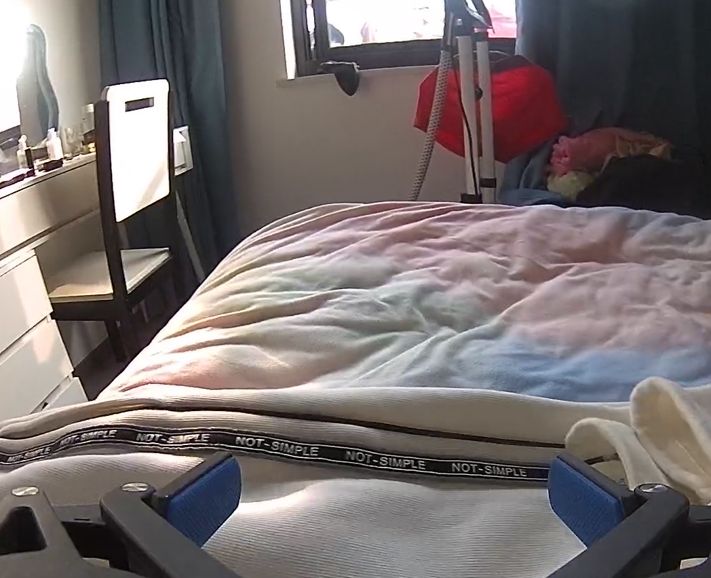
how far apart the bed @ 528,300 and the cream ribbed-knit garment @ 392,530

Taking depth into account, the bed @ 528,300 and the cream ribbed-knit garment @ 392,530 are 31.0 centimetres apart.

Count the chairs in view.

There is one chair.

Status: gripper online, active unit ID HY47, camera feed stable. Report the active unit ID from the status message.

HY47

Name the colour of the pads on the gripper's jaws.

The gripper pads are blue.

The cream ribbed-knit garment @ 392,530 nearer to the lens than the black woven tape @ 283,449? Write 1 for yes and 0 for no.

1

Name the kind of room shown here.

A bedroom.

